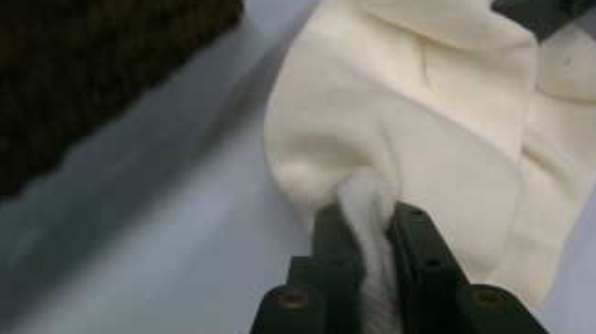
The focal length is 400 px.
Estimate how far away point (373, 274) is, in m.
0.087
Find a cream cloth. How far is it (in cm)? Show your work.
Location: (440, 115)
Edge pixels: (264, 135), (557, 266)
Span in the image = sqrt((557 - 264)**2 + (266 - 135)**2) = 321 px
Actual span ~ 9.3 cm
Depth = focal length * actual span / span in the image = 400 * 9.3 / 321 = 11.6 cm
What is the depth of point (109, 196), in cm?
11.9
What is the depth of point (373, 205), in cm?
9.4
